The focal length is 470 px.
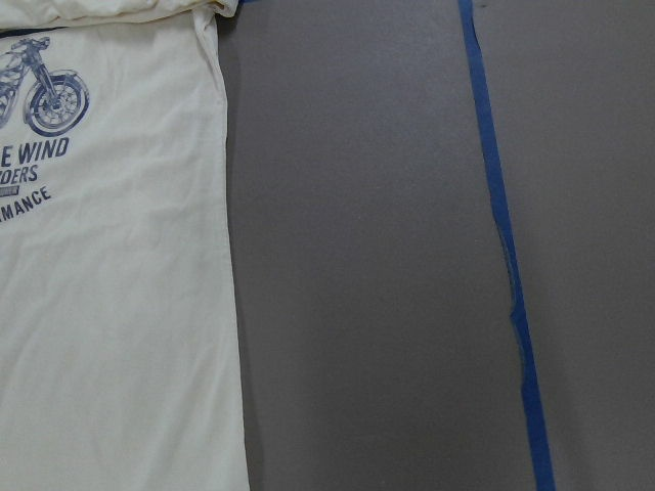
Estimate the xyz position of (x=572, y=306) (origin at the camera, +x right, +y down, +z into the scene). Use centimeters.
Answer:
(14.3, 3.7, 27.8)

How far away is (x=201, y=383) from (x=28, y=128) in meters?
0.233

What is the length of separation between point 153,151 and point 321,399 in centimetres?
20.5

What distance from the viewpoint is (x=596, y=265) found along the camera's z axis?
0.283 m

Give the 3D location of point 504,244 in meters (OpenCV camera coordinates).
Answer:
(0.108, 0.001, 0.291)

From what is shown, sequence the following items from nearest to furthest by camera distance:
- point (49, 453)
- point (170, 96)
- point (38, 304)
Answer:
point (49, 453) < point (38, 304) < point (170, 96)

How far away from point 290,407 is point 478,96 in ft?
0.773

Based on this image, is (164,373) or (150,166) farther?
(150,166)

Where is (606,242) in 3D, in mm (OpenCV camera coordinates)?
(168, -1, 285)

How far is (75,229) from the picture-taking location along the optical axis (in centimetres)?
32.4

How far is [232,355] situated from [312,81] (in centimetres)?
19.6

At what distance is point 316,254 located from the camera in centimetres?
30.4

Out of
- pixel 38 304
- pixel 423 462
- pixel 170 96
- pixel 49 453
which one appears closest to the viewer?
pixel 423 462

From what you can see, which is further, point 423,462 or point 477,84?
point 477,84

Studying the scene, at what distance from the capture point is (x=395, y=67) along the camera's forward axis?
332 millimetres

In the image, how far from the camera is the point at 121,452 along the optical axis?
28.3 cm

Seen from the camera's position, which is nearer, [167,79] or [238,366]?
[238,366]

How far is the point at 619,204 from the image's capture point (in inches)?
11.45

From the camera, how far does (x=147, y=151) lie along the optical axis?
0.335 meters

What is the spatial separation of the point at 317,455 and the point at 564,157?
239mm

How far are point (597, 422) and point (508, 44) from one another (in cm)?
24.7

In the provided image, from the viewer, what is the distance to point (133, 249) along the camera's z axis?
0.316 metres

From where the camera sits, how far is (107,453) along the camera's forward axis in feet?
0.931
